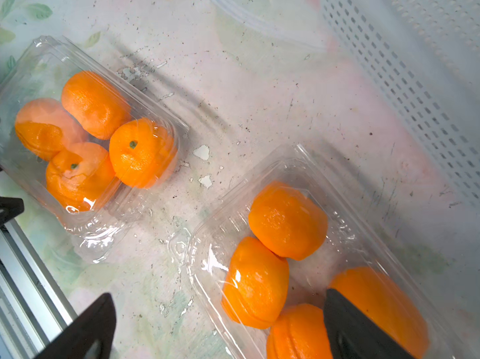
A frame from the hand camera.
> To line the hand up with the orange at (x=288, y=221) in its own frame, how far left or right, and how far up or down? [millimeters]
65 mm right, 35 mm down
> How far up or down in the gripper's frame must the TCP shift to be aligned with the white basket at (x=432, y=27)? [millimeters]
114 mm up
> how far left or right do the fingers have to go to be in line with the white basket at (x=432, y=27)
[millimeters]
266 mm right
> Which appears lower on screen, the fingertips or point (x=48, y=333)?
point (x=48, y=333)
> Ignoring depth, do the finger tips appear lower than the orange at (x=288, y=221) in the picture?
yes
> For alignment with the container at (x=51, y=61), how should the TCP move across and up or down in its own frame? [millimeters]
256 mm left, 75 mm up
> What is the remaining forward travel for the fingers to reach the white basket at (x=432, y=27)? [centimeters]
25.7 cm
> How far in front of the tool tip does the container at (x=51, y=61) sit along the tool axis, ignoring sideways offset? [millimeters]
323 mm
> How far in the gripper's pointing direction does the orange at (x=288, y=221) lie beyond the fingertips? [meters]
0.093 m
